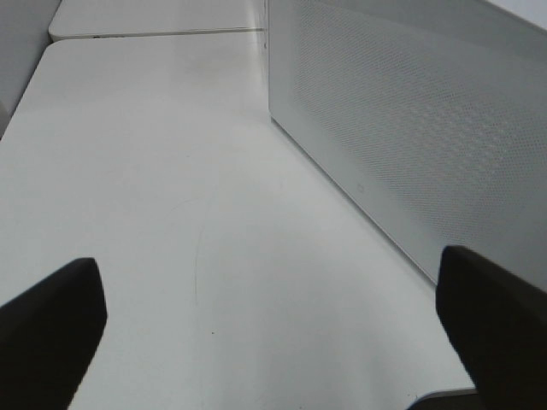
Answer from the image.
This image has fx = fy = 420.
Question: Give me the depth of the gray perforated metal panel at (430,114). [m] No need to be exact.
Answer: 0.31

